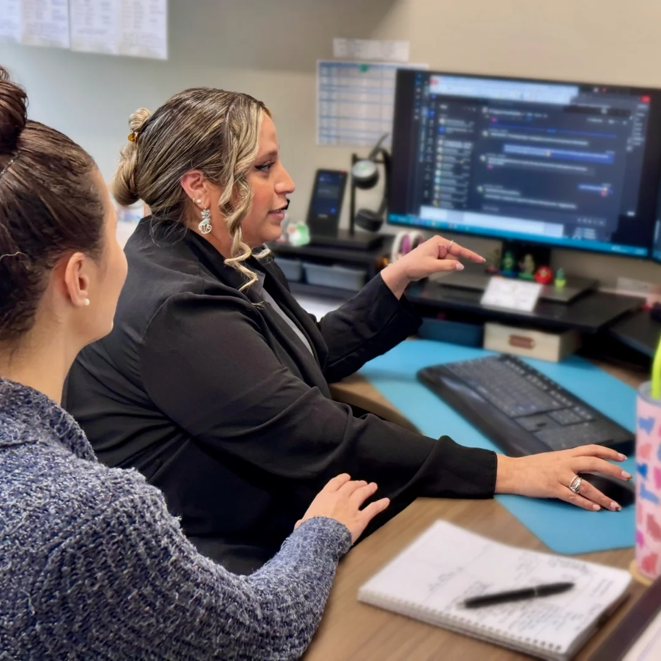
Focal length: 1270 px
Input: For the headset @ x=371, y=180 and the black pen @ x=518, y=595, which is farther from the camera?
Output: headset
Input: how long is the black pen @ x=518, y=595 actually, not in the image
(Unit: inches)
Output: 5.4
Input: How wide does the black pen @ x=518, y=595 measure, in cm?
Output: 1.3
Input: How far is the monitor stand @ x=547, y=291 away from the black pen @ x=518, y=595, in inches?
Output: 38.3
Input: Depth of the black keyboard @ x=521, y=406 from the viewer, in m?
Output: 2.044
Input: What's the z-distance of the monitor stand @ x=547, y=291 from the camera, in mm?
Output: 2427
